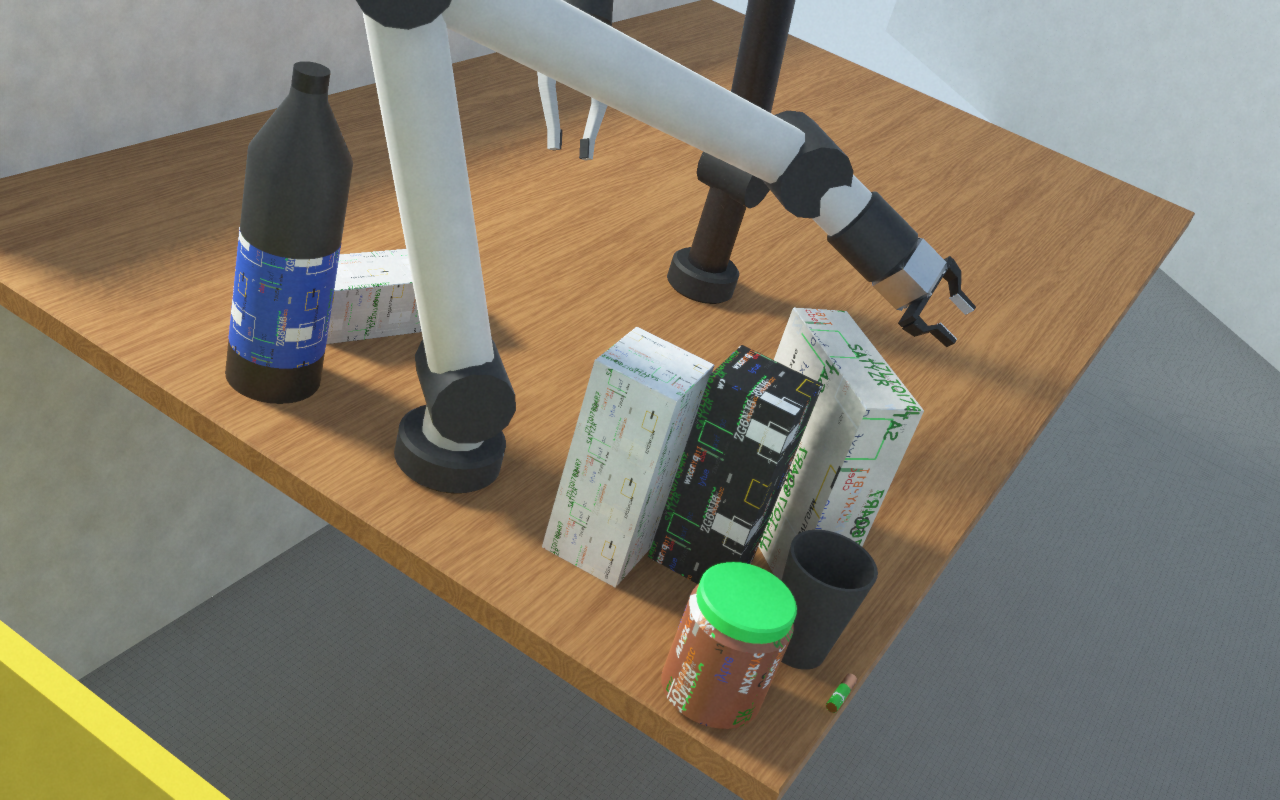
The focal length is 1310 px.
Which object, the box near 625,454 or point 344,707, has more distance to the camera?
Comparing point 344,707 and the box near 625,454, the more distant object is point 344,707.
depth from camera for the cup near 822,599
The estimated depth of the cup near 822,599 from the camera is 104.9 centimeters.
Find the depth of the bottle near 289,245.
Seen from the camera, the bottle near 289,245 lies at a depth of 112.6 centimeters.
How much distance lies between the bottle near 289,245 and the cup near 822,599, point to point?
The bottle near 289,245 and the cup near 822,599 sit about 53.9 centimeters from each other.
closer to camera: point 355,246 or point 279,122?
Of the two, point 355,246 and point 279,122, the one nearest the camera is point 279,122.
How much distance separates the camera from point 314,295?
From the look of it, point 314,295 is 116.8 centimeters from the camera.
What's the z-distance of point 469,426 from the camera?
The distance from the camera to point 469,426 is 114.2 centimeters.
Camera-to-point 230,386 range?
The z-distance from the camera to point 230,386 is 122.2 centimeters.
